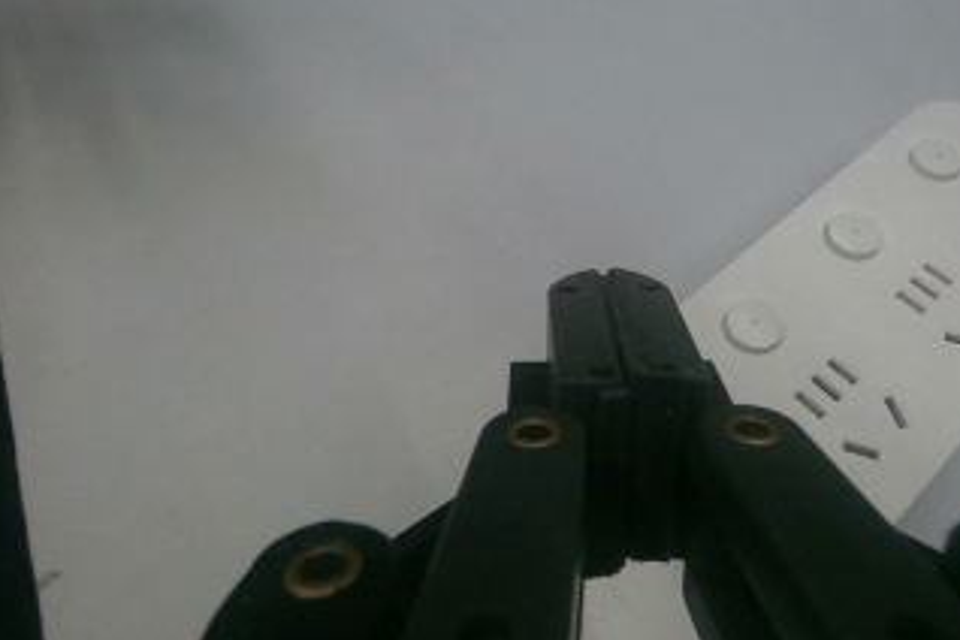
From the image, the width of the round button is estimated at 0.6 in.
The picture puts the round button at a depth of 6.3 in.
